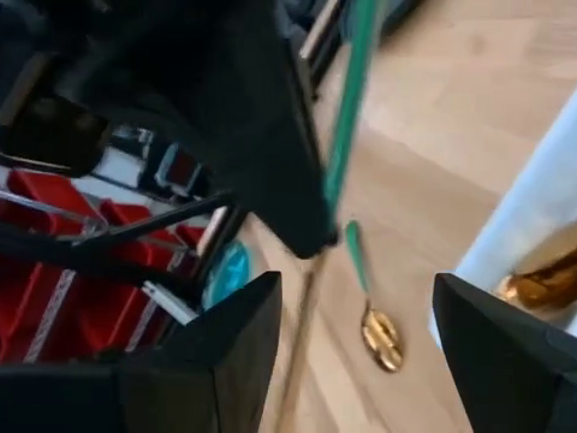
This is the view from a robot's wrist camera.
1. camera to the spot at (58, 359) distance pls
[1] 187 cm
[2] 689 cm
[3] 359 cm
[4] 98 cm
1
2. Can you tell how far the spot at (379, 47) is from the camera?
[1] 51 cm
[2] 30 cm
1
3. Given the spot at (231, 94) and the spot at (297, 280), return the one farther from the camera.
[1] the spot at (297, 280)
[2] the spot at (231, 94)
1
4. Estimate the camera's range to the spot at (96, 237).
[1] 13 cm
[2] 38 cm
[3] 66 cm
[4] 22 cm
3
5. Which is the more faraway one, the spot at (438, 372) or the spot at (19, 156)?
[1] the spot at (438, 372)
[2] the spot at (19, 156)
1
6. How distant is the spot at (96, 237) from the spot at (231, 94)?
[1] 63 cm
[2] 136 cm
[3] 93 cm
1
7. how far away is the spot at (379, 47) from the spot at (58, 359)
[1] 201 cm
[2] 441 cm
1
